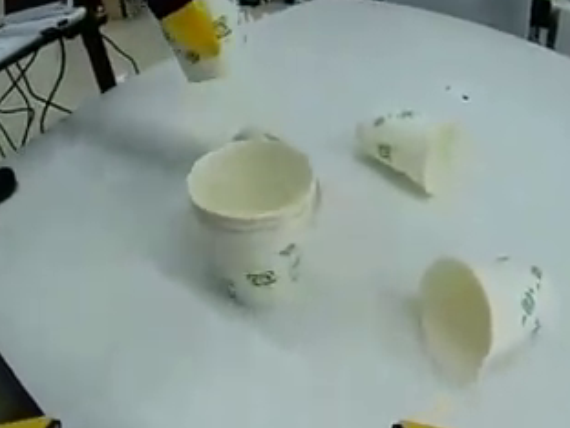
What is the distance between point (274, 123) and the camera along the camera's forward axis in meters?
0.449

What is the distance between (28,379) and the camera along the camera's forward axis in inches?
8.30

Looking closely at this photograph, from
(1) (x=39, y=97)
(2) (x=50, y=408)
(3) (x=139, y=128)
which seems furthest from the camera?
(1) (x=39, y=97)

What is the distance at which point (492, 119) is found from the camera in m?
0.464

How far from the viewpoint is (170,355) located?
234 mm

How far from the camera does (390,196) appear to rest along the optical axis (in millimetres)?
346

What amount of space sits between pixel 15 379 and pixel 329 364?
0.243 m

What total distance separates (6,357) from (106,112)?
393 mm

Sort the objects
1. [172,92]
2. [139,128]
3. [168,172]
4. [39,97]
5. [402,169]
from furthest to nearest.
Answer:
[39,97] → [172,92] → [139,128] → [168,172] → [402,169]

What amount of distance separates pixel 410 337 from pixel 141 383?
18.2cm

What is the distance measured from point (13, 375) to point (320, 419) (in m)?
0.234

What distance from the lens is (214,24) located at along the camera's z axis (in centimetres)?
24.2

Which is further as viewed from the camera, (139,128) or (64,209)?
(139,128)

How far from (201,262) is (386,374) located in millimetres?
162

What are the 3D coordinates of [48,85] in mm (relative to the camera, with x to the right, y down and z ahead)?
(-1964, -1152, 2680)

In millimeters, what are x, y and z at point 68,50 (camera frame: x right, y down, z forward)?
(-2303, -1875, 3458)

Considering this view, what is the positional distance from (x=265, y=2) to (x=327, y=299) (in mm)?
4395

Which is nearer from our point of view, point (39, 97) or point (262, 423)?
point (262, 423)

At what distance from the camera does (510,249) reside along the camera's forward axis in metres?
0.296

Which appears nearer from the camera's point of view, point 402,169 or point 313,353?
point 313,353

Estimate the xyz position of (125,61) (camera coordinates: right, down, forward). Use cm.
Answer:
(-131.1, -133.2, 287.3)

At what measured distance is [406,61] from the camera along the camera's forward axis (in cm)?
60.7

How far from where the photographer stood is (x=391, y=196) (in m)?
0.346
